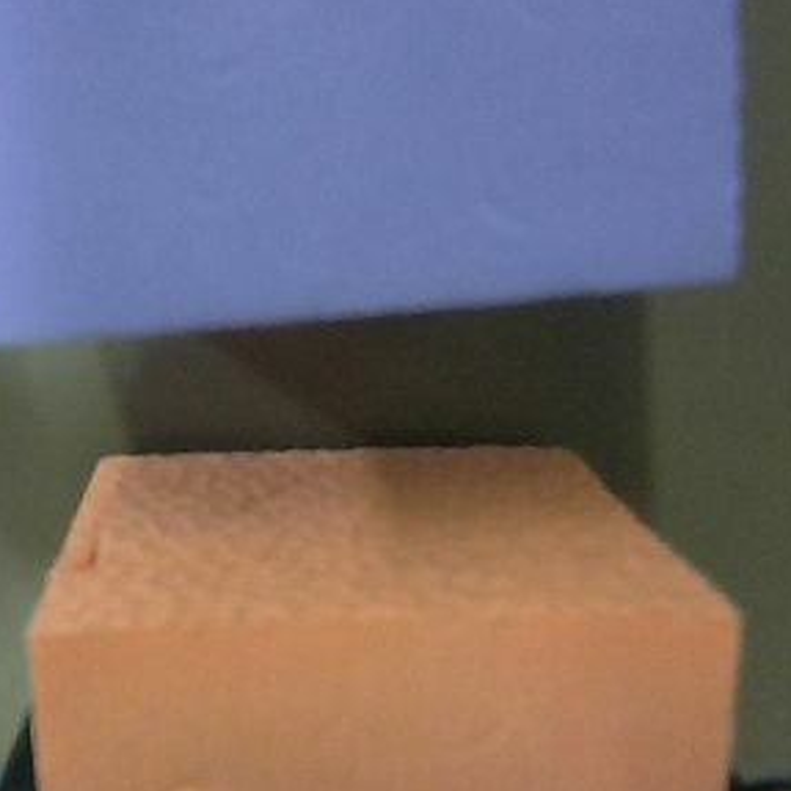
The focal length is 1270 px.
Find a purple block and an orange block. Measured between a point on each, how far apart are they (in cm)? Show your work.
Purple block: pixel (326, 17), depth ≈ 9.1 cm
Orange block: pixel (387, 712), depth ≈ 10.8 cm
Offset across the image ≈ 5.5 cm
Depth offset = 10.8 − 9.1 = 1.7 cm
Total distance = √(offset across the image² + depth offset²) = √(5.5² + 1.7²) = 5.8 cm
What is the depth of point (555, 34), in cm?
9.2
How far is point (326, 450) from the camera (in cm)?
16.1
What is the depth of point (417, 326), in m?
0.158
